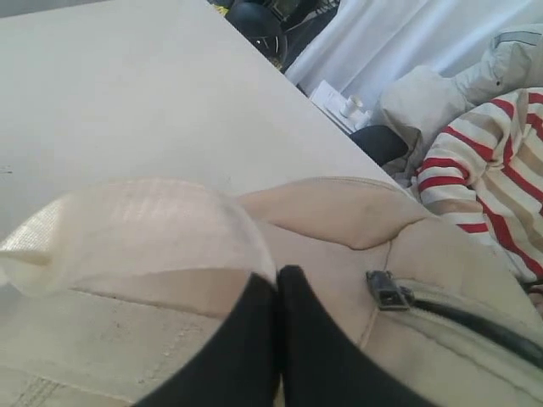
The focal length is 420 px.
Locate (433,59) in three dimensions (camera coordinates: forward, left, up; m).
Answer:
(1.788, -0.692, 0.531)

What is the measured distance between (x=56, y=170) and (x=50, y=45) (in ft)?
0.537

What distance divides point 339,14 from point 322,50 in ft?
0.563

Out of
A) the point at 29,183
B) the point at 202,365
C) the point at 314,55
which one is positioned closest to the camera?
the point at 202,365

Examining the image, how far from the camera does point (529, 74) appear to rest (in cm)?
103.5

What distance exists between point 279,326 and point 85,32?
1.566ft

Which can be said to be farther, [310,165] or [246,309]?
[310,165]

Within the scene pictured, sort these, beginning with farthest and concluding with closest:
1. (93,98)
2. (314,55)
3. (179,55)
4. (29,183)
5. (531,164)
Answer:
1. (314,55)
2. (531,164)
3. (179,55)
4. (93,98)
5. (29,183)

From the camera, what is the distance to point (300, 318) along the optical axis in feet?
0.285

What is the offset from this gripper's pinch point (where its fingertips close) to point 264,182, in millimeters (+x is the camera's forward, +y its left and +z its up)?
(368, 9, 34)

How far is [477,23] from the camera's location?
167.0 centimetres

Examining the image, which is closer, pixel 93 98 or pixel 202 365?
pixel 202 365

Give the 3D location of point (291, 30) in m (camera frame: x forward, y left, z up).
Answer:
(2.316, -0.117, 0.849)

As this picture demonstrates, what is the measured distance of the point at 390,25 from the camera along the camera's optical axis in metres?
1.814

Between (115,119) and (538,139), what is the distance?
96.4 centimetres

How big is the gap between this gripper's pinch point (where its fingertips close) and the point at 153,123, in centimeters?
36.2

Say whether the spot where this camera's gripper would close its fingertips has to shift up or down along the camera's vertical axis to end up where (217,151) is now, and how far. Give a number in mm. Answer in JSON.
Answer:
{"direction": "up", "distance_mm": 70}

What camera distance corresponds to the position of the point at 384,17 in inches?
70.67

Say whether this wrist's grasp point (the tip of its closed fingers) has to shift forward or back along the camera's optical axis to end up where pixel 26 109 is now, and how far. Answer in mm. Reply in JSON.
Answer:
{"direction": "forward", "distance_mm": 246}

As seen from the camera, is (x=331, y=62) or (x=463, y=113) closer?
(x=463, y=113)

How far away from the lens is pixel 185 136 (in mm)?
459

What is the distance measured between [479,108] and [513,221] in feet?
0.925

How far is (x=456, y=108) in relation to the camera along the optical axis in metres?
1.108

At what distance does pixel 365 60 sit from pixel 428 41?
11.01 inches

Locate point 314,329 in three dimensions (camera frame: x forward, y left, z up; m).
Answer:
(0.083, -0.009, -0.029)

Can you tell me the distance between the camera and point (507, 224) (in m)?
1.000

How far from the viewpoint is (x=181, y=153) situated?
0.438 meters
